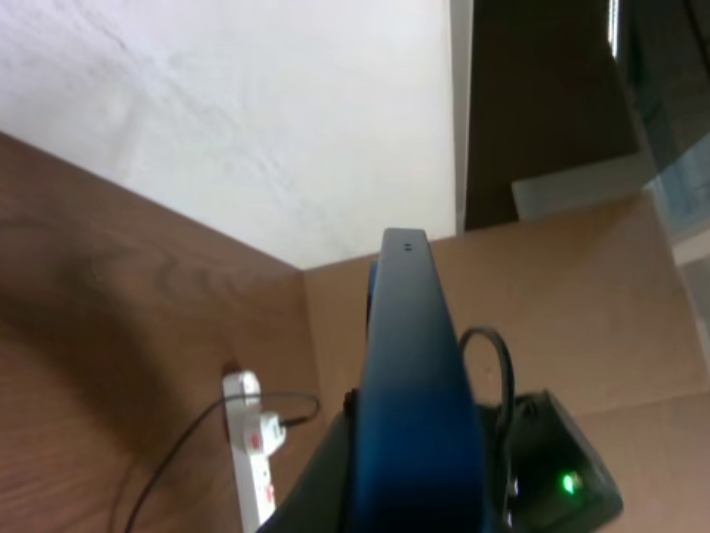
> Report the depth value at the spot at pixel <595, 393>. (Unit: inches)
35.7 inches
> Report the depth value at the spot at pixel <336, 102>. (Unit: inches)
16.8 inches
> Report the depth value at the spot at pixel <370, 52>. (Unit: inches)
14.3 inches
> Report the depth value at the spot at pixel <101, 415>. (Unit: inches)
16.8 inches
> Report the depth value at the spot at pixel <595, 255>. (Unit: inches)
37.1 inches
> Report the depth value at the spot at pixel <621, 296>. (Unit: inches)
36.2 inches
